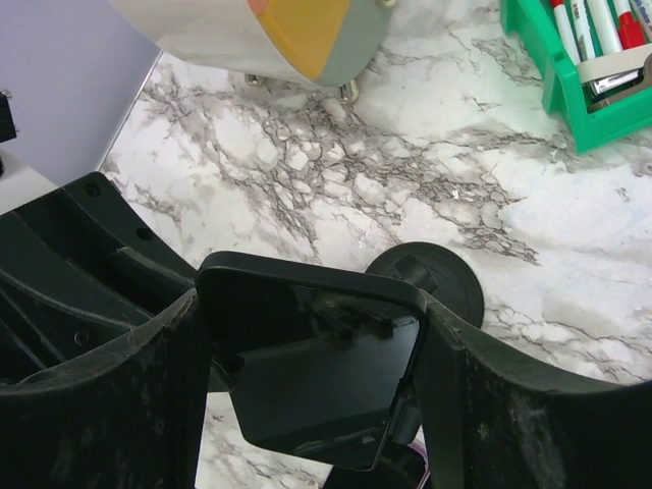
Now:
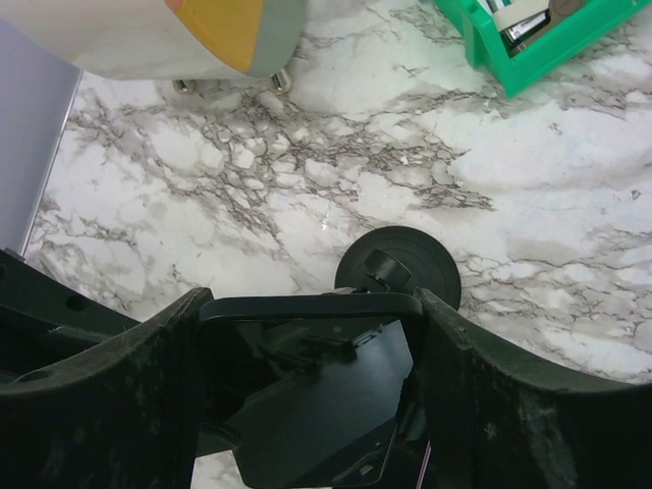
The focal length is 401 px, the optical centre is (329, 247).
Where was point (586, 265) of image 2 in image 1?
[625, 344]
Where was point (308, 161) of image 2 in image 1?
[359, 175]
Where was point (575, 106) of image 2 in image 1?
[650, 174]
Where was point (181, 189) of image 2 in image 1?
[232, 178]
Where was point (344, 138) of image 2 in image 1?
[399, 159]
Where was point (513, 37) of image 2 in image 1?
[598, 90]
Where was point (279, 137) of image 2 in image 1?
[336, 145]
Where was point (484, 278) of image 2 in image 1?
[512, 332]
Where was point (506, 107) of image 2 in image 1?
[574, 161]
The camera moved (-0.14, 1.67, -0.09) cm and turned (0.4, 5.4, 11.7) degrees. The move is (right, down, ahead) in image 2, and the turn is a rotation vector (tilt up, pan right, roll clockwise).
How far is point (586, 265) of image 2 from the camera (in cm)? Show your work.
Match in image 1: (625, 344)
Lens distortion: small
Corrected for the turn = (625, 344) rotated by (-0.4, -5.4, -11.7) degrees = (583, 286)
Parallax in y = 286 - 265 = 21 px
Pixels from centre = 286 - 247 = 39 px
Depth = (focal length * move down - pixels from centre * move ahead) / parallax = (401 * 1.67 - 39 * (-0.09)) / 21 = (669.67 - (-3.51)) / 21 = 673.18 / 21 = 32.1 cm
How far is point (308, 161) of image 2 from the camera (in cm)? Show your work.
Match in image 1: (359, 175)
Lens distortion: small
Corrected for the turn = (359, 175) rotated by (-0.4, -5.4, -11.7) degrees = (306, 177)
Parallax in y = 177 - 161 = 16 px
Pixels from centre = 177 - 247 = -70 px
Depth = (focal length * move down - pixels from centre * move ahead) / parallax = (401 * 1.67 - (-70) * (-0.09)) / 16 = (669.67 - 6.3) / 16 = 663.37 / 16 = 41.5 cm
